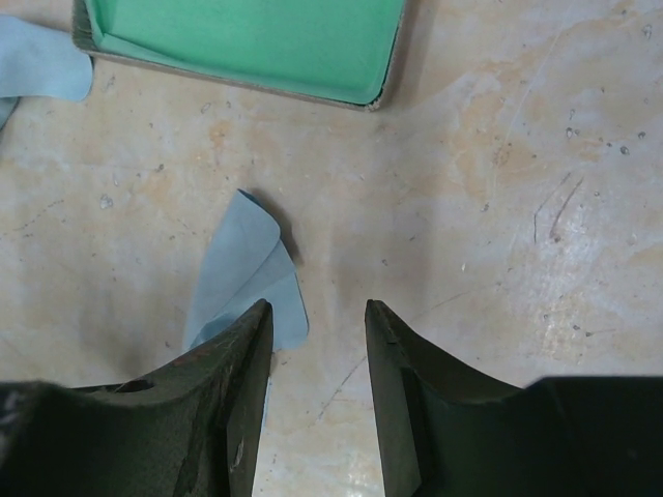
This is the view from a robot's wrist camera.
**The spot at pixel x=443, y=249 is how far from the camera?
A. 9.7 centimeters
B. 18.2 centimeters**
B

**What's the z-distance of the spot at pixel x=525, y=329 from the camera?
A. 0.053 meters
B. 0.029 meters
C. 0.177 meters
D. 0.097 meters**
C

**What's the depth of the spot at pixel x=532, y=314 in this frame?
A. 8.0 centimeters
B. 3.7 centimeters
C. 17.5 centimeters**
C

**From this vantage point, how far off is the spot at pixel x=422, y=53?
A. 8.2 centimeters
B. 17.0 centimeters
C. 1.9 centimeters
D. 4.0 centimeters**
B

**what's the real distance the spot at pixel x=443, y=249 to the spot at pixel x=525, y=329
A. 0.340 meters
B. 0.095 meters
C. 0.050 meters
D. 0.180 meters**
C

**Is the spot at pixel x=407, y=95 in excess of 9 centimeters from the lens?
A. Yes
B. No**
A

